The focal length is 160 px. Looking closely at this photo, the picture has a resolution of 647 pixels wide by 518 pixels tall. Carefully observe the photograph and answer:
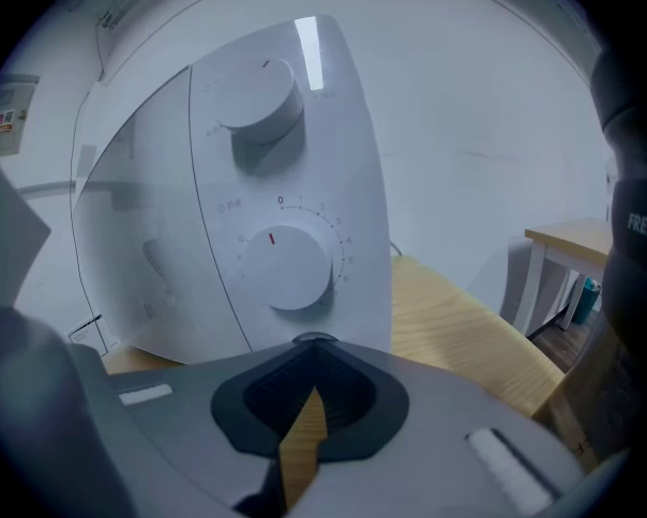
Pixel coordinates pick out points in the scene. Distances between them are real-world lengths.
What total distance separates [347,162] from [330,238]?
4.1cm

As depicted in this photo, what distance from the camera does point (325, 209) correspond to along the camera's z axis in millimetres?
82

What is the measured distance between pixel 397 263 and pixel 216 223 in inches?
13.51

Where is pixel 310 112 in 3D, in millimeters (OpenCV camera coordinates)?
(-6, -77, 68)

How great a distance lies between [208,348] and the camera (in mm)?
113

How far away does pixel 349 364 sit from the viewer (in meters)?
0.075

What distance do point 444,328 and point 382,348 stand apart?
9.2cm

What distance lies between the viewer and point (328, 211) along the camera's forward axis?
8.3cm

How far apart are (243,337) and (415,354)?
5.63 inches

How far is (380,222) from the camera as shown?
84 mm

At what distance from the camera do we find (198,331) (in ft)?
0.363

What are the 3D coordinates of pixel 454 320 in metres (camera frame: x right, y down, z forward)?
(0.144, 0.067, 0.144)

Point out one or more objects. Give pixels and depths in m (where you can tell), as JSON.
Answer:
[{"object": "dark bottle", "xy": [632, 172]}, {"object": "microwave", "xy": [245, 206], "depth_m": 0.084}]

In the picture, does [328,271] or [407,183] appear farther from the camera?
[407,183]

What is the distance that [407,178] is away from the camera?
0.338 meters

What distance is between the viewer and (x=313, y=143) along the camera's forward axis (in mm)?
74

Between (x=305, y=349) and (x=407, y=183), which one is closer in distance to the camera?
(x=305, y=349)

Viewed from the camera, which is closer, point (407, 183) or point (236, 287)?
point (236, 287)
